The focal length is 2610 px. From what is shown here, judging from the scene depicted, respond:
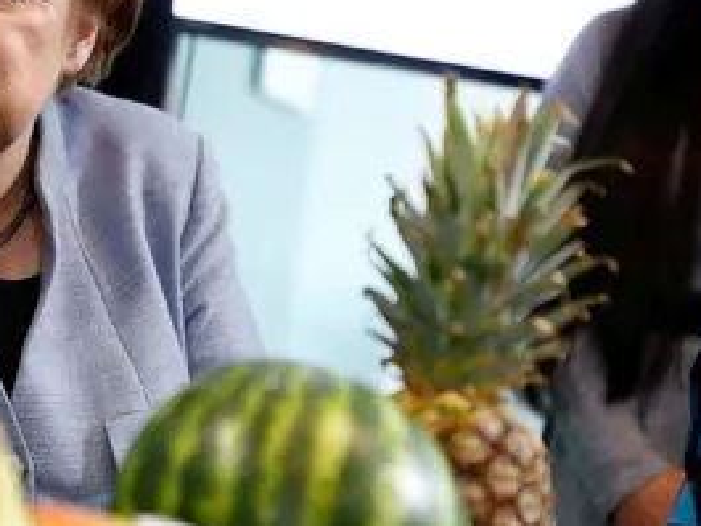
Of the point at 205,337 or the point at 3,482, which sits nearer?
the point at 3,482

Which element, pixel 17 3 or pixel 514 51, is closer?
pixel 17 3

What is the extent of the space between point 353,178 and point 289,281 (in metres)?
0.22

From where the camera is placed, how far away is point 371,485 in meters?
1.37

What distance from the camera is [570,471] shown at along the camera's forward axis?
11.1 ft

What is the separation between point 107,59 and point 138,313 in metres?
0.36

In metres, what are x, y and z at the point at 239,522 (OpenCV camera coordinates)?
(-0.06, 0.14, 1.38)

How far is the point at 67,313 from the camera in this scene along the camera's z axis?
2346 mm

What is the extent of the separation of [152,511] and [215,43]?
316cm

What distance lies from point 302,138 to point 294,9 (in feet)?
1.61

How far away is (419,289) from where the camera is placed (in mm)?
1542

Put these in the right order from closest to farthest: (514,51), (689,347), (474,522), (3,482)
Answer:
(3,482) → (474,522) → (689,347) → (514,51)

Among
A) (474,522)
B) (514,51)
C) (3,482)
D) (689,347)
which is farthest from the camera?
(514,51)

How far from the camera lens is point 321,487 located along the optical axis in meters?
1.37

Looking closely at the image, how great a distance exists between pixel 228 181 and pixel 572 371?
1370 mm

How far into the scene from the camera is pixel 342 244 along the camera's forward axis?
4.73 metres

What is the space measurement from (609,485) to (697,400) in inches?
37.6

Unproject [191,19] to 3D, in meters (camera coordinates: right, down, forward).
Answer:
(-0.25, -0.38, 4.08)

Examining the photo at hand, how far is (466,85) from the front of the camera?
14.8ft

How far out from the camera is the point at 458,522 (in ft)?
4.66

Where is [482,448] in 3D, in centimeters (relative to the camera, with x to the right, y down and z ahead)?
(8, 11, 155)

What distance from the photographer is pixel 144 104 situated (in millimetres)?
2922
